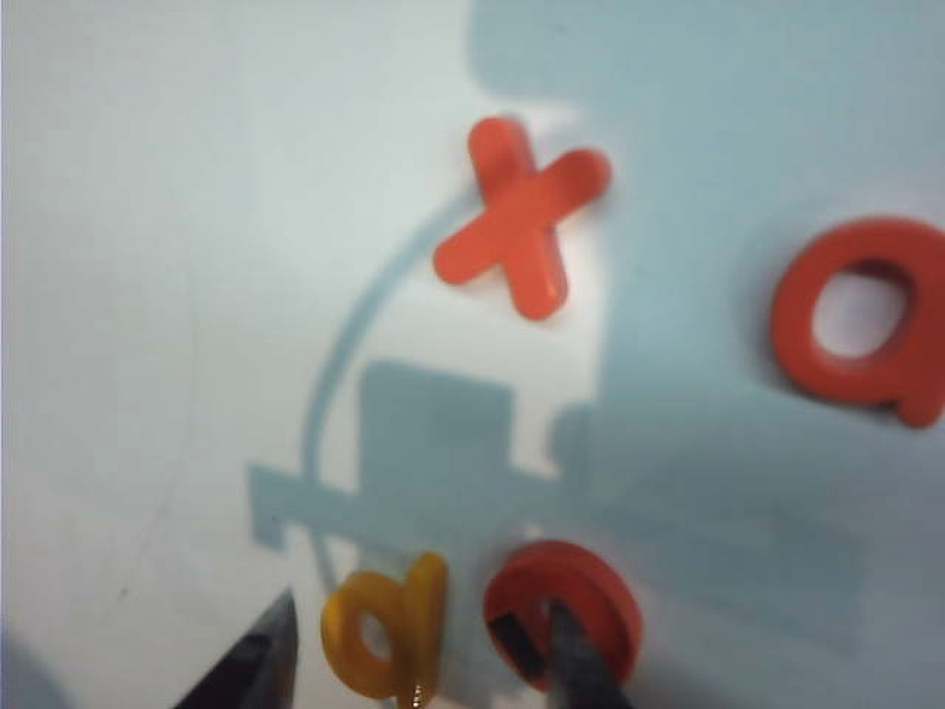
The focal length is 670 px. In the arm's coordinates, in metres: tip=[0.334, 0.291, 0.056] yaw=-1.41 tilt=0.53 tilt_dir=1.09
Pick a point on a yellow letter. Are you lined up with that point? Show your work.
Yellow letter: pixel (387, 628)
Where the gripper would land: (481, 547)
Error right in the picture ≈ -0.017 m
Error up in the picture ≈ -0.018 m
Picture right, in the arm's axes = (cos(yaw), sin(yaw)) = (cos(-1.41), sin(-1.41)) = (0.160, -0.987)
Picture up, in the arm's axes = (-sin(yaw), cos(yaw)) = (0.987, 0.160)
Move = error right × picture right + error up × picture up = -0.017 × (0.160, -0.987) + (-0.018) × (0.987, 0.160) = (-0.020, 0.014) m
Target = tip + move = (0.334, 0.291) + (-0.020, 0.014) = (0.314, 0.305) m
Length of the move = √((-0.020)² + 0.014²) = 0.024 m
Lined up (within 0.02 m)? 0.024 ≥ 0.02, so no
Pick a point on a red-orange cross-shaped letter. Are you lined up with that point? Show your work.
Red-orange cross-shaped letter: pixel (520, 217)
Where the gripper would land: (481, 547)
Error right in the picture ≈ 0.008 m
Error up in the picture ≈ 0.055 m
Picture right, in the arm's axes = (cos(yaw), sin(yaw)) = (cos(-1.41), sin(-1.41)) = (0.160, -0.987)
Picture up, in the arm's axes = (-sin(yaw), cos(yaw)) = (0.987, 0.160)
Move = error right × picture right + error up × picture up = 0.008 × (0.160, -0.987) + 0.055 × (0.987, 0.160) = (0.056, 0.001) m
Target = tip + move = (0.334, 0.291) + (0.056, 0.001) = (0.390, 0.292) m
Length of the move = √(0.056² + 0.001²) = 0.056 m
Lined up (within 0.02 m)? 0.056 ≥ 0.02, so no
